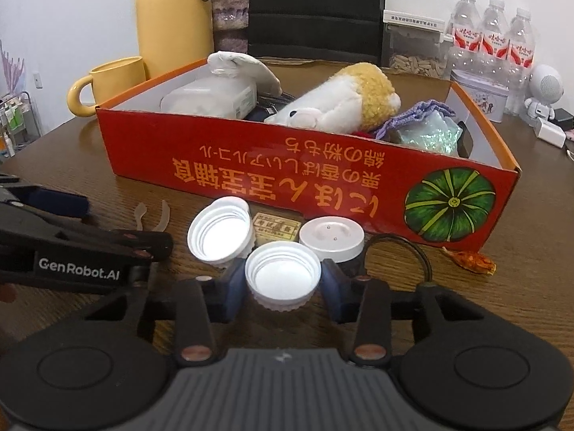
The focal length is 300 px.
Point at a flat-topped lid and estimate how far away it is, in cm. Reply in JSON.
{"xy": [332, 238], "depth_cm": 17.8}
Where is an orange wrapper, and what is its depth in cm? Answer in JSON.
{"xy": [473, 259], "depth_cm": 16.3}
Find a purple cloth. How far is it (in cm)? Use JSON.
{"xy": [417, 118], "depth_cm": 23.1}
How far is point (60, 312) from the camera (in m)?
0.137
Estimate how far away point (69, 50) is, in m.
0.885
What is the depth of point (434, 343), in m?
0.054
